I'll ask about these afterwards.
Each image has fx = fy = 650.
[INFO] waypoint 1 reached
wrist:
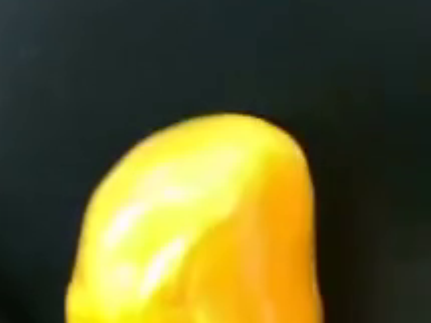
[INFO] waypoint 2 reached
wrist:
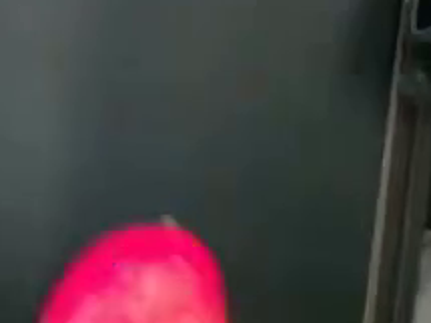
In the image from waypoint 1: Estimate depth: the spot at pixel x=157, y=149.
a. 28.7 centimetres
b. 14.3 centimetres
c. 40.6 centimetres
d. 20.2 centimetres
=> b. 14.3 centimetres
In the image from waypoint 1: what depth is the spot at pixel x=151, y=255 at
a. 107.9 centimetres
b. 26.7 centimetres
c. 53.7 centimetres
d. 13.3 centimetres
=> d. 13.3 centimetres
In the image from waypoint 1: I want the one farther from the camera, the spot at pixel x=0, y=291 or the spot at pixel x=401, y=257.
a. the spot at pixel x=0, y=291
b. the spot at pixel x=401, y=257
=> a. the spot at pixel x=0, y=291
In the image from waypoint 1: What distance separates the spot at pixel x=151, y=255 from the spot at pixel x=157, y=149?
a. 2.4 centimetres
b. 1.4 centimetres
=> a. 2.4 centimetres
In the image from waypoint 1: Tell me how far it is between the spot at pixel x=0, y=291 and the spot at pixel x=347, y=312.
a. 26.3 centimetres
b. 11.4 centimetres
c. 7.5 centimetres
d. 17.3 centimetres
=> b. 11.4 centimetres
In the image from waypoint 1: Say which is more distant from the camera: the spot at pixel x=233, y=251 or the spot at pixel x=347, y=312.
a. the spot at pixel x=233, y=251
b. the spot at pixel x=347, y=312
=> b. the spot at pixel x=347, y=312
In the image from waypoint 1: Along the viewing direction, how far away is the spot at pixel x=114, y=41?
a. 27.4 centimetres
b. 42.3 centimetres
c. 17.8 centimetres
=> c. 17.8 centimetres
